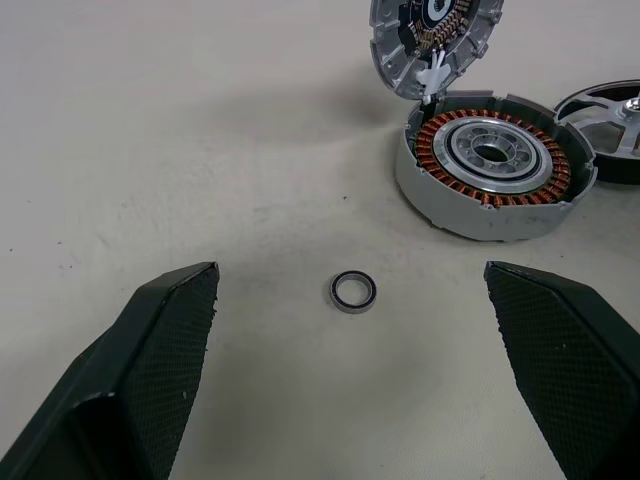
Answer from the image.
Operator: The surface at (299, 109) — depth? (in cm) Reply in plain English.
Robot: Roughly 25.2 cm from the viewpoint.
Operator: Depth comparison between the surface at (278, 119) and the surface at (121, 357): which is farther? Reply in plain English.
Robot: That's the surface at (278, 119).
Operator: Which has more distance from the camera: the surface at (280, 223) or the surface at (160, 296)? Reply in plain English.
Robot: I'd go with the surface at (280, 223).
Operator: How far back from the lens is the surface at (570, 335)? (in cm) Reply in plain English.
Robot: 7.0 cm.
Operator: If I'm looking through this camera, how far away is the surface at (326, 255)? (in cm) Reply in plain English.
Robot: Roughly 18.6 cm from the viewpoint.
